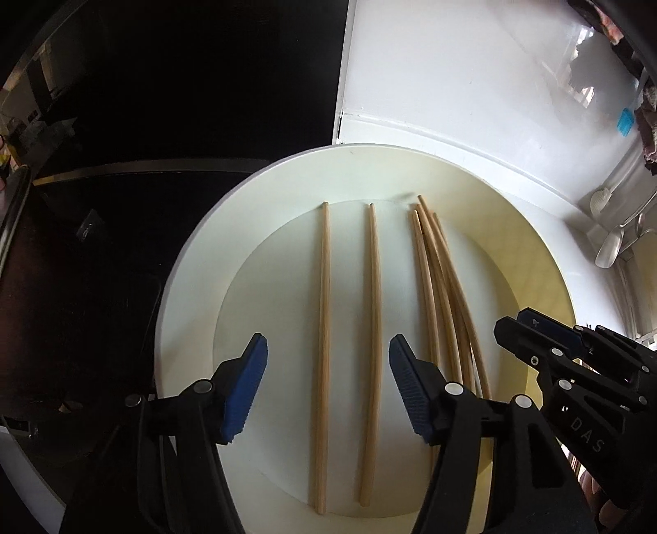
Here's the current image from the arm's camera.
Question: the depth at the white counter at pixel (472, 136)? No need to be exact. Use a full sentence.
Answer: From the lens, the white counter at pixel (472, 136) is about 256 mm away.

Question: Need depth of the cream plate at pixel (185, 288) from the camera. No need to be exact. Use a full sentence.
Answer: The depth at the cream plate at pixel (185, 288) is 123 mm.

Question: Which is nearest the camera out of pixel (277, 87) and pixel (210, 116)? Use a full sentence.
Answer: Between pixel (277, 87) and pixel (210, 116), the one closer to the camera is pixel (277, 87).

